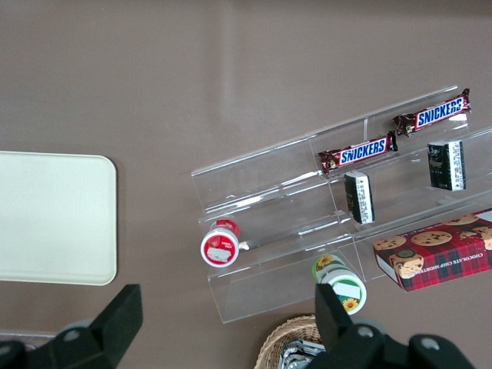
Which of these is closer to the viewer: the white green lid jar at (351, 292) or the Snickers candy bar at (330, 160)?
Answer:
white green lid jar
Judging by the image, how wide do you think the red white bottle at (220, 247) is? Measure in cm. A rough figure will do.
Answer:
5
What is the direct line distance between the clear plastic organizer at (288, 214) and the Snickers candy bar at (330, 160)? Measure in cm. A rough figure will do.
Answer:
14
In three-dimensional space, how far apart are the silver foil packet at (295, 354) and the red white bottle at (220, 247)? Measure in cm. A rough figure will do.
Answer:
30
